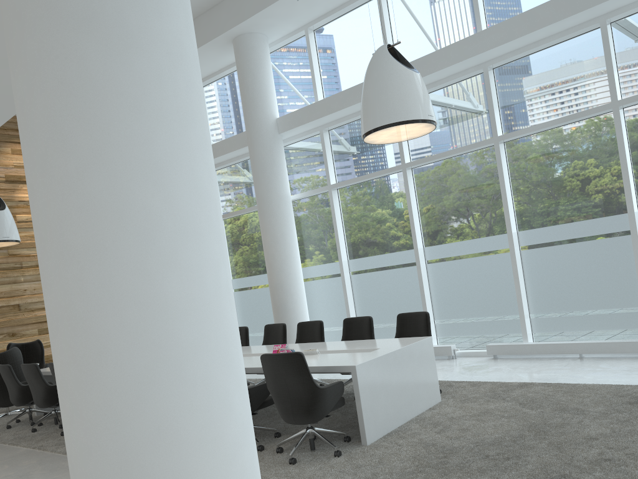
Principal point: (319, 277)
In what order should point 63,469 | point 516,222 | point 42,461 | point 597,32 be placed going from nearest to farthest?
point 63,469
point 42,461
point 597,32
point 516,222

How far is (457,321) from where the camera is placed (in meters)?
8.87

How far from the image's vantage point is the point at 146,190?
1758mm

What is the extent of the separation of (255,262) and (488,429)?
24.6 feet

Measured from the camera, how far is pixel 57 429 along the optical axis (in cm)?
768

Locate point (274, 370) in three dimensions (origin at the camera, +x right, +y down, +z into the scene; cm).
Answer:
(-39, 81, 483)

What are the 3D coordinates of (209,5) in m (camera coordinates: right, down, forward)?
(-1.98, -4.90, 9.95)

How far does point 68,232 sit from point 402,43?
8443mm

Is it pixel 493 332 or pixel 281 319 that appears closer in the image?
pixel 493 332

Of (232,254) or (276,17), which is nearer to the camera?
(276,17)

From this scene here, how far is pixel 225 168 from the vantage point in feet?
39.2

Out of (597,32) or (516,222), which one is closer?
(597,32)

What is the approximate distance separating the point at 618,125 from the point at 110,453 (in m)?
7.22

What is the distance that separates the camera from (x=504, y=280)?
27.2 ft

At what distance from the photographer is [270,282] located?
33.5 feet

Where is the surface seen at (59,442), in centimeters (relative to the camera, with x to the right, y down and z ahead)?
(-323, 205, 687)

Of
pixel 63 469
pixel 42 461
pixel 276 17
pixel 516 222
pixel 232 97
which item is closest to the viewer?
pixel 63 469

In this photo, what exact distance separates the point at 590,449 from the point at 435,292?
5.09m

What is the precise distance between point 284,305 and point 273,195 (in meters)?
2.02

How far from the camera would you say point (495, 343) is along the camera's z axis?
324 inches

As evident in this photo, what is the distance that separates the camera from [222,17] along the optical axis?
991 cm

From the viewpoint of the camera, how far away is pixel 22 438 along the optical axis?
741 cm

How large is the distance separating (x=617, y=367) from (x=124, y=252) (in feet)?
21.1
